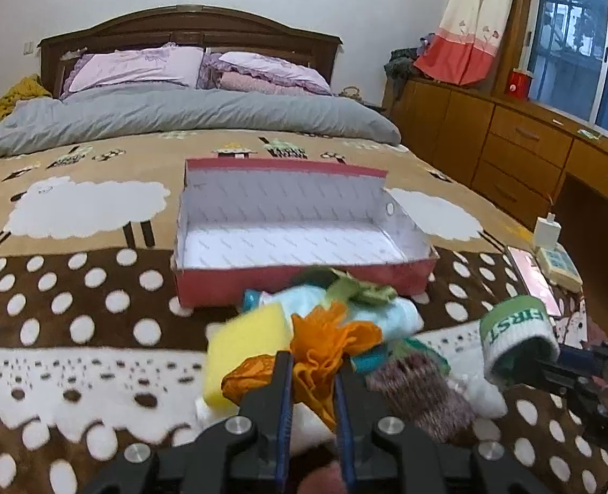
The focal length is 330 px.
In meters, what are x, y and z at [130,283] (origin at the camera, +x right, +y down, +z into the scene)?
(-0.180, 0.035, 0.305)

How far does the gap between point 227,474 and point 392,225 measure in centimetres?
42.3

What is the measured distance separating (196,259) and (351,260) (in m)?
0.184

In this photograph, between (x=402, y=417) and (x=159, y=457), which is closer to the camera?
(x=159, y=457)

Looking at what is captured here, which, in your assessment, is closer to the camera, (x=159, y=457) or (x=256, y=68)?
(x=159, y=457)

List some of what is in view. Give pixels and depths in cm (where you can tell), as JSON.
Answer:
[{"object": "open red box", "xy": [300, 238], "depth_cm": 42.3}, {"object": "orange cloth", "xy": [329, 345], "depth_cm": 11.8}, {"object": "yellow sponge", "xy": [246, 353]}]

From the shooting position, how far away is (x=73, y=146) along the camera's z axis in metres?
0.804

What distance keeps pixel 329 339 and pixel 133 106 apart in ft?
3.724

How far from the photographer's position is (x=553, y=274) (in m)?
0.481

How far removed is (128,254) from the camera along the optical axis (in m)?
0.342

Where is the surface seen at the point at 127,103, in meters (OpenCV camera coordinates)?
(-0.618, -0.523, 0.963)

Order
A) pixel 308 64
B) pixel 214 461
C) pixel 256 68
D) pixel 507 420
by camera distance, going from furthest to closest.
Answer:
pixel 308 64
pixel 256 68
pixel 507 420
pixel 214 461

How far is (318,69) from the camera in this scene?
214.6cm

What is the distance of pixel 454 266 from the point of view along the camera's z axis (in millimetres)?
427

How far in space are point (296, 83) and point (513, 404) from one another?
1719mm

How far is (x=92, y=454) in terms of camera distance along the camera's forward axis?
156 mm

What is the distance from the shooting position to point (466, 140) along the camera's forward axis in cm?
164.9

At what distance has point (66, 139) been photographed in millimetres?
813
